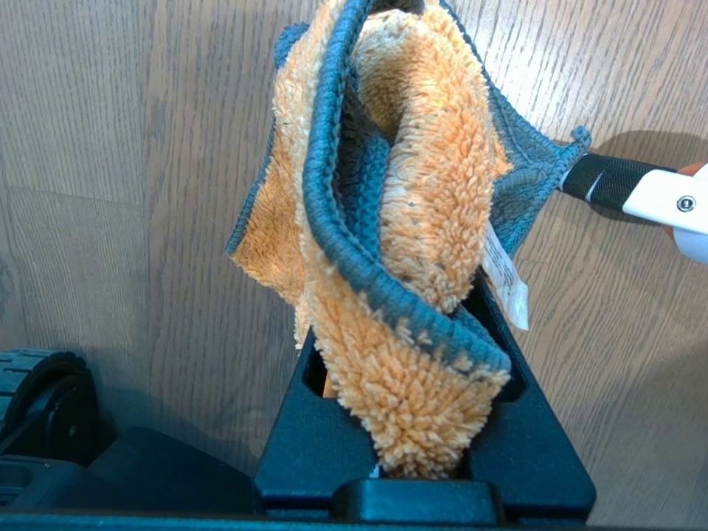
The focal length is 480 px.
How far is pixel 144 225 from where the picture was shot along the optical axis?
446 mm

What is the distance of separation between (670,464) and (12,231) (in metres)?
0.717

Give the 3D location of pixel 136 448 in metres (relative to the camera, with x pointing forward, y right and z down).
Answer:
(0.455, -0.208, 0.174)

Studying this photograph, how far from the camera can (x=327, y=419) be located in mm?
79

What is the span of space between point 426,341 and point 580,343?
44.2 cm

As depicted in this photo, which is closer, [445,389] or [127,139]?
[445,389]

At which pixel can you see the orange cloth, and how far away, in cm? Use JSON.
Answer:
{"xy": [404, 184], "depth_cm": 8.6}

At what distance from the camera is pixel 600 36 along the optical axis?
0.361m

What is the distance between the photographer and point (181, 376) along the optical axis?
1.657 ft

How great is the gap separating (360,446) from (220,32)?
386 millimetres

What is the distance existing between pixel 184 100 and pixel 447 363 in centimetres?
39.5

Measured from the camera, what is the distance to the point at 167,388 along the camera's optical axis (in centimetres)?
51.1

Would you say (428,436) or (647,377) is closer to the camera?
(428,436)

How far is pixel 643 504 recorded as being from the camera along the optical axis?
0.526 m

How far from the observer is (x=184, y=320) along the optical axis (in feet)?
1.576

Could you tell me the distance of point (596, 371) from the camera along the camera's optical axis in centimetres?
46.7

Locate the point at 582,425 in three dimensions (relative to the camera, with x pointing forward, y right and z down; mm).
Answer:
(492, 240, 168)
